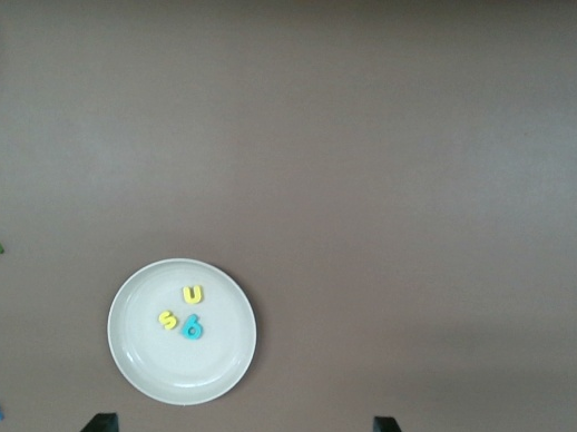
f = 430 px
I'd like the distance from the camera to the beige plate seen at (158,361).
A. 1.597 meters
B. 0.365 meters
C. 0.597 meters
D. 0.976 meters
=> C. 0.597 meters
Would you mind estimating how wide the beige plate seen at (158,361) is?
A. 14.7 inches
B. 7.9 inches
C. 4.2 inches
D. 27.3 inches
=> B. 7.9 inches
